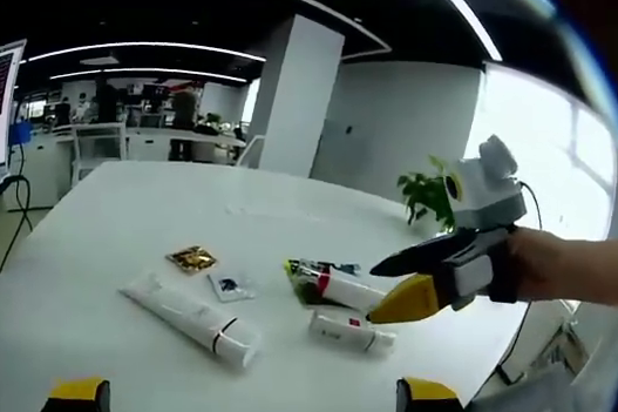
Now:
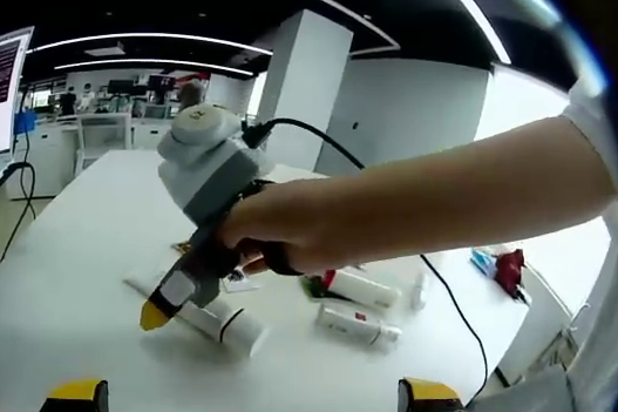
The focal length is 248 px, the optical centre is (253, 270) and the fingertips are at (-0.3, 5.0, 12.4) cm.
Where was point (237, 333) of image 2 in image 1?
[230, 343]
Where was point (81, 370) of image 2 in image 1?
[81, 377]
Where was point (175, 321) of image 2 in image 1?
[170, 331]
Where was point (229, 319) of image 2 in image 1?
[222, 329]
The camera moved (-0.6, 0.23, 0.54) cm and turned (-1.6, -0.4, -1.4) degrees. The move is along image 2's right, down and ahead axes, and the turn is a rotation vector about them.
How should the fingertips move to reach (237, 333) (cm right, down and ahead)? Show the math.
In image 1: (230, 343)
Lens distortion: small
With the camera's turn undone = (230, 343) rotated by (1.6, 0.4, 1.4) degrees = (230, 335)
Parallax in x = 230 − 237 = -7 px, too small to triangulate
Depth ≈ 23.3 cm
Right of the camera ≈ -1.5 cm
Down from the camera ≈ 6.1 cm
From the fingertips = (right, down, depth) − fingertips = (-1.5, 6.1, 23.3) − (-0.3, 5.0, 12.4) = (-1.2, 1.1, 10.9) cm
Between the fingers? no
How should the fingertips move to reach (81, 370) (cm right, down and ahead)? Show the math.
In image 1: (81, 377)
Lens distortion: too large to triangulate
Depth ≈ 17.9 cm
Right of the camera ≈ -16.2 cm
Down from the camera ≈ 9.4 cm
From the fingertips = (right, down, depth) − fingertips = (-16.2, 9.4, 17.9) − (-0.3, 5.0, 12.4) = (-15.9, 4.4, 5.5) cm
Between the fingers? no
